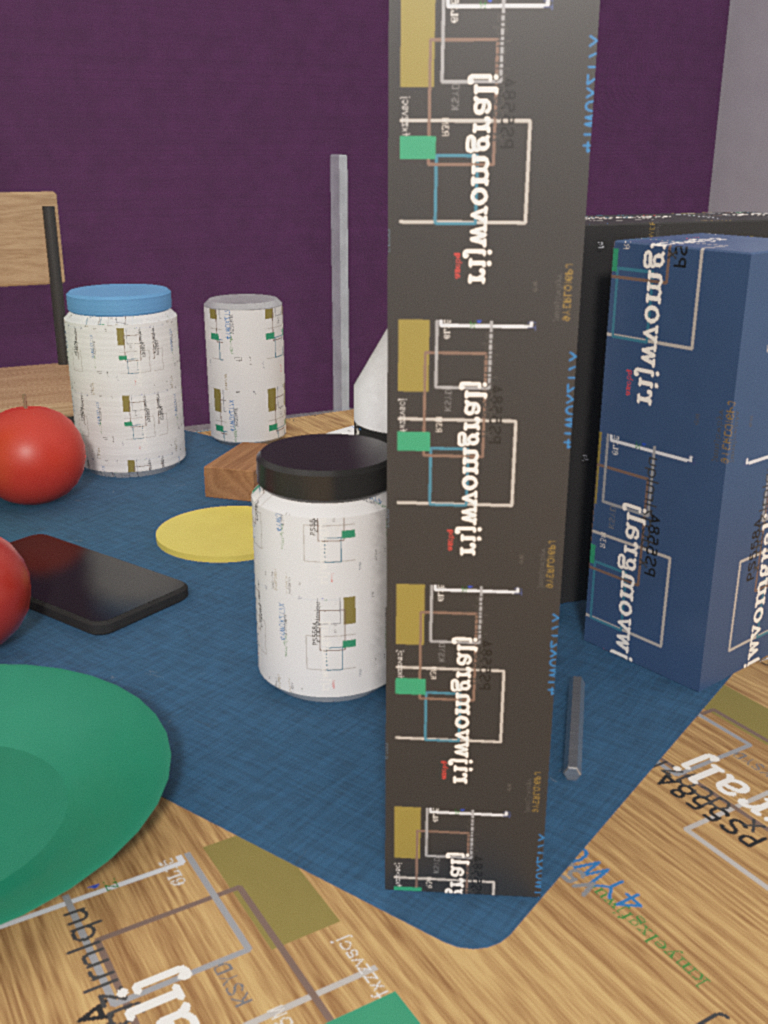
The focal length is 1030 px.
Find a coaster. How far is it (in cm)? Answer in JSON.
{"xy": [209, 535], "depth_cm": 68.0}
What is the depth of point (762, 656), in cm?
52.7
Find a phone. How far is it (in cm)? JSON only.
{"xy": [92, 586], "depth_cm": 59.1}
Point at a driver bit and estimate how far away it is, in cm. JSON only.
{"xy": [574, 729], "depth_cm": 45.2}
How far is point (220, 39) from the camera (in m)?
3.337
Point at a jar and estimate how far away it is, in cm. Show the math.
Pixel: (321, 565)
Edges: (319, 434), (319, 701)
Span in the image = 701 - 434 = 267 px
Actual span ≈ 12.6 cm
Distance = focal length · actual span / span in the image = 1030 · 12.6 / 267 = 48.6 cm
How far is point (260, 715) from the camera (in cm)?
47.5
